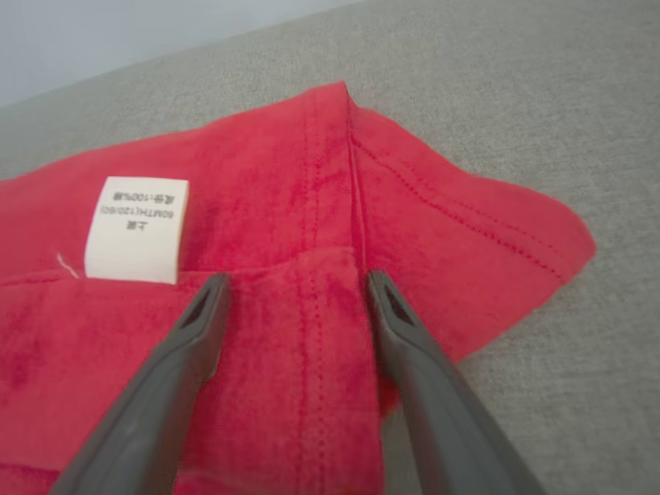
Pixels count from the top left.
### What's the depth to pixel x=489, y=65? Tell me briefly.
The z-distance from the camera to pixel x=489, y=65 is 17.0 cm.

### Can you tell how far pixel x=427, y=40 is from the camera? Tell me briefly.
The photo places pixel x=427, y=40 at a depth of 19.2 cm.

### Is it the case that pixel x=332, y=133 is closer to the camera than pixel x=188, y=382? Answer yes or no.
No

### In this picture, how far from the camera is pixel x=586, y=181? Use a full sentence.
The estimated depth of pixel x=586, y=181 from the camera is 12.6 cm.

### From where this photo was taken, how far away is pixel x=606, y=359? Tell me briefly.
Pixel x=606, y=359 sits 9.5 cm from the camera.

